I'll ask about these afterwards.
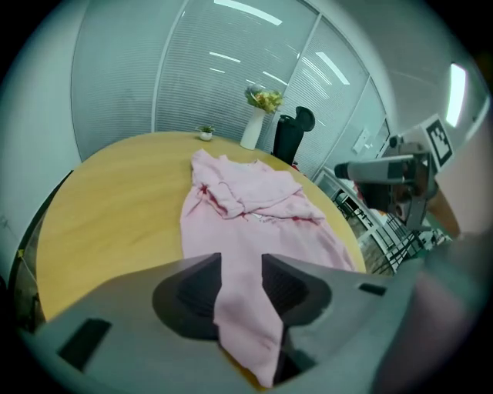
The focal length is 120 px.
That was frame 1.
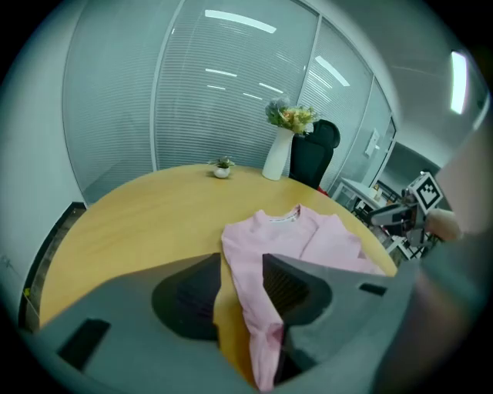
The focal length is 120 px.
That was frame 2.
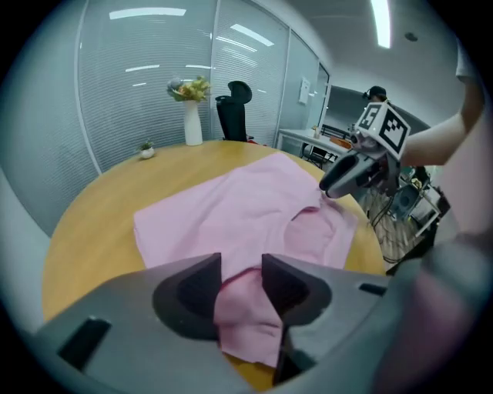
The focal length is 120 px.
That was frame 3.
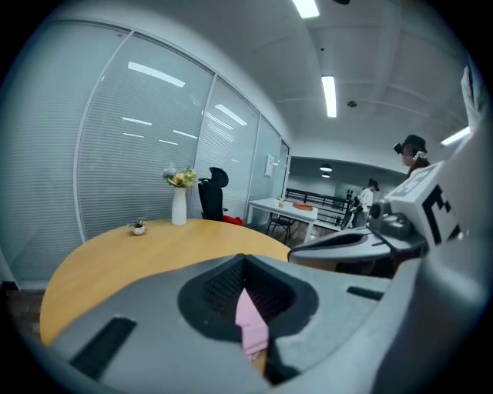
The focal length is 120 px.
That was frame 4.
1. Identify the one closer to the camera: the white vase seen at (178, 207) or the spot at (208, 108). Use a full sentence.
Between the white vase seen at (178, 207) and the spot at (208, 108), the one more in the foreground is the white vase seen at (178, 207).
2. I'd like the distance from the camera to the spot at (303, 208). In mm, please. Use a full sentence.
The spot at (303, 208) has a depth from the camera of 1651 mm.
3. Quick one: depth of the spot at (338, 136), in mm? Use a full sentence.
Relative to the camera, the spot at (338, 136) sits at a depth of 2523 mm.
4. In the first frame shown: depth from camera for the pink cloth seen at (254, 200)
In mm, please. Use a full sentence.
From where the picture was taken, the pink cloth seen at (254, 200) is about 274 mm away.
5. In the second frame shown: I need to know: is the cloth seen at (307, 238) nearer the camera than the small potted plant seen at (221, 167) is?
Yep.
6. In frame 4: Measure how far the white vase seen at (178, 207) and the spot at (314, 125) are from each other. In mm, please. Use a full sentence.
The Euclidean distance from the white vase seen at (178, 207) to the spot at (314, 125) measures 4054 mm.
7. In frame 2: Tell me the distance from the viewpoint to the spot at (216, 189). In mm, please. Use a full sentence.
From where the picture was taken, the spot at (216, 189) is about 359 mm away.
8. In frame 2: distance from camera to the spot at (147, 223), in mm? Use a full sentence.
The spot at (147, 223) has a depth from the camera of 193 mm.
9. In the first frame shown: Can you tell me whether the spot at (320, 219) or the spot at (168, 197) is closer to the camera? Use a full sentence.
Between the spot at (168, 197) and the spot at (320, 219), the nearer to the camera turns out to be the spot at (168, 197).
